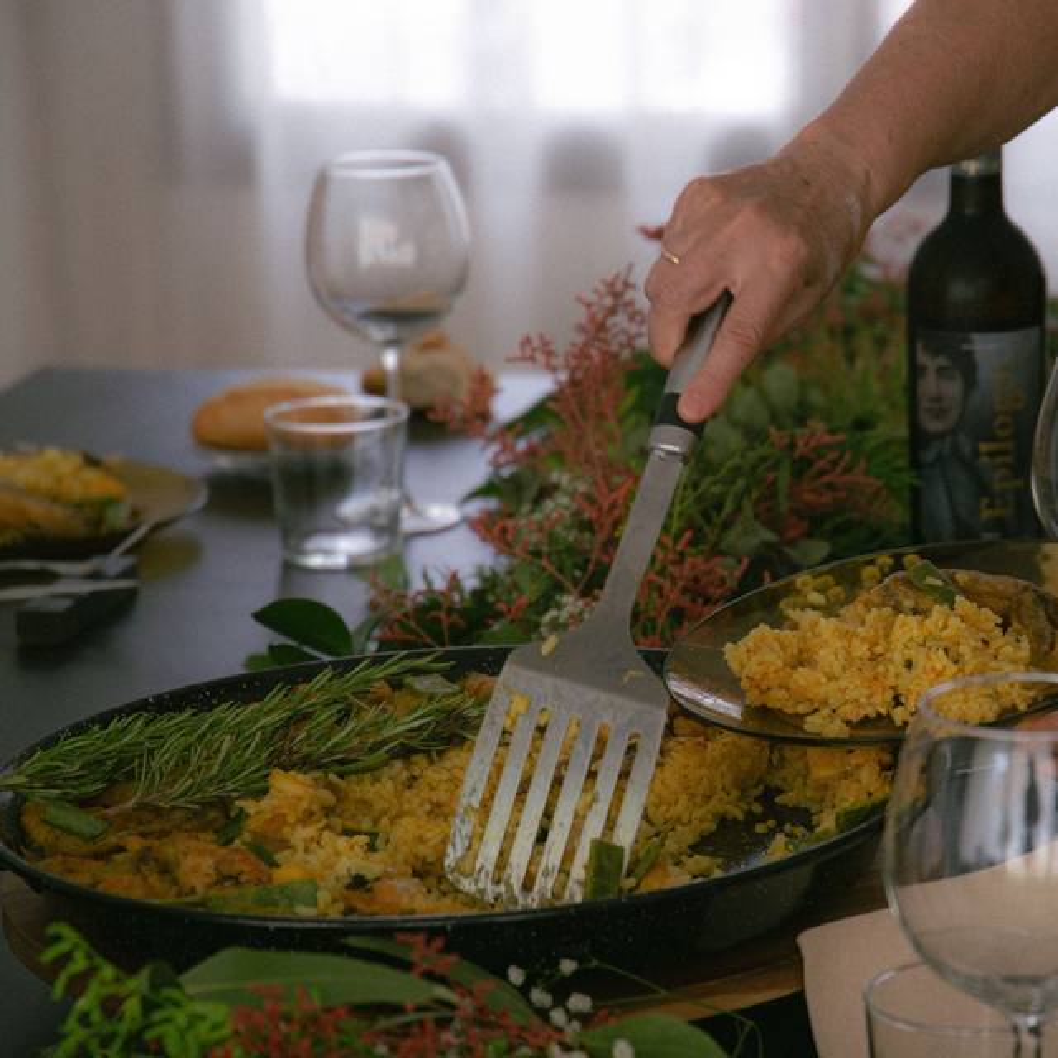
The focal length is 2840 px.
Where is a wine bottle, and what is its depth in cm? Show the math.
Location: (974, 366)
Endpoints: (971, 538), (977, 157)
Apparent size = sqrt((977 - 971)^2 + (538 - 157)^2) = 381 px
Physical size ≈ 20.6 cm
Distance from the camera = focal length * physical size / apparent size = 2840 * 20.6 / 381 = 153.6 cm
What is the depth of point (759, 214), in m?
1.347
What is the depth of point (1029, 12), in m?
1.534
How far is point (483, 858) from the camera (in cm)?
112.6
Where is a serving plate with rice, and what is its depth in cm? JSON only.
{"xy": [893, 655], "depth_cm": 120.0}
